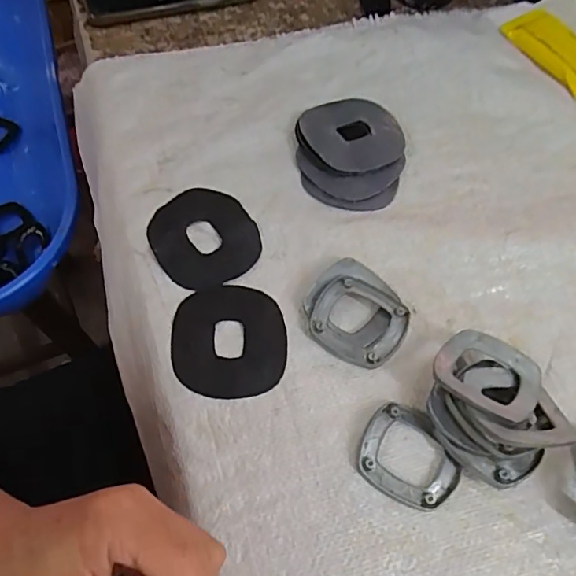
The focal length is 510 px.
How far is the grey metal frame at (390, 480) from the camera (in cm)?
31.8
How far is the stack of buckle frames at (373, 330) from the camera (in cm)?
35.5
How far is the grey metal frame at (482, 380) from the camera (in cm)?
32.0
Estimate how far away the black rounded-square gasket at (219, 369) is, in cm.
34.9
